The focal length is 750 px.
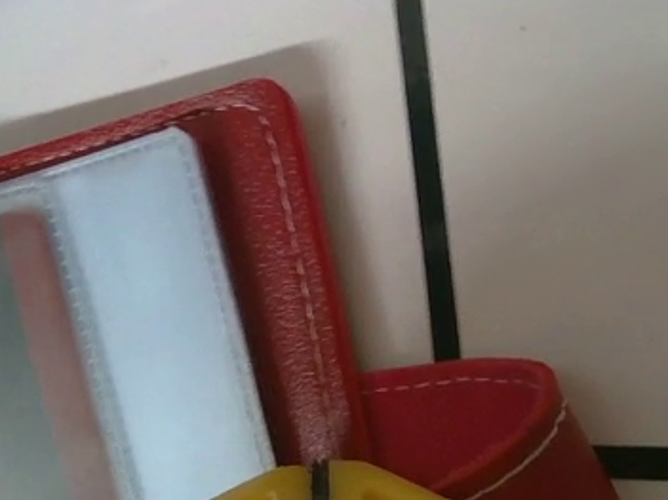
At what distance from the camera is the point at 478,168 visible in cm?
9.6

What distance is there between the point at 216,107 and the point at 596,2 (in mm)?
49

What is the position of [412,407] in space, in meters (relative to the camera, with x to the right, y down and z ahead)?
(0.010, 0.019, 0.093)

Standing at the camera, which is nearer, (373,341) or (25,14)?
(373,341)

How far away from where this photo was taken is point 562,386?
93mm

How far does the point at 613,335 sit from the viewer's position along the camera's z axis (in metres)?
0.09

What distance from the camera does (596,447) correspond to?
92 millimetres

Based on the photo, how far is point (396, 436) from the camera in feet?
0.31

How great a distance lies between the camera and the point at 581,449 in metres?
0.09

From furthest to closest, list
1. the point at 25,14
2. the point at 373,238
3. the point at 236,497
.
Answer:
1. the point at 25,14
2. the point at 373,238
3. the point at 236,497

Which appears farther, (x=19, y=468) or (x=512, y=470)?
(x=19, y=468)

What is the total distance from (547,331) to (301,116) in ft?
0.14

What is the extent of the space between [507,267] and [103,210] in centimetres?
5.4

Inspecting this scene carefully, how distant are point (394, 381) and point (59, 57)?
79 mm

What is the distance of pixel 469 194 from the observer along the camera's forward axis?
0.10 metres

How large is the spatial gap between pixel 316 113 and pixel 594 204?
0.04 metres

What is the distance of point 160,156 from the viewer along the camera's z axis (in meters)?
0.10

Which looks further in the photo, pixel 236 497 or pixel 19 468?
pixel 19 468

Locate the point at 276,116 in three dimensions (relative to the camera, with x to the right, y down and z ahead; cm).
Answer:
(-0.7, -1.7, 9.7)

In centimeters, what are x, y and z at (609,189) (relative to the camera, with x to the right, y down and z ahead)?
(3.2, -0.7, 8.9)

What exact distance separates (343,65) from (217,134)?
0.02m

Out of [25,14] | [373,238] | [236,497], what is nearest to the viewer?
[236,497]

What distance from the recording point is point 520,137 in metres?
0.09
